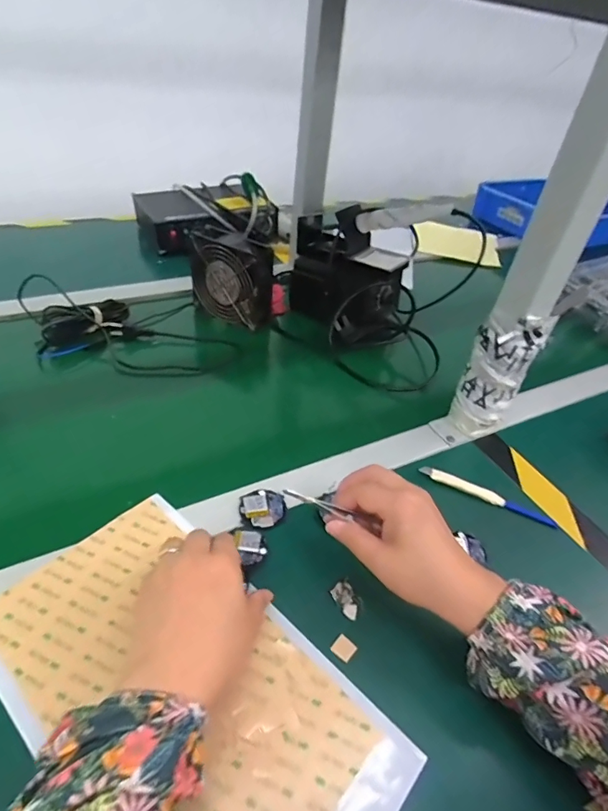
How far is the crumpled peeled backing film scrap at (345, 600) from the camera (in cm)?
37.8
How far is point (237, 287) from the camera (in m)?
0.64
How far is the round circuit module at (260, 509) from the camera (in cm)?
43.1
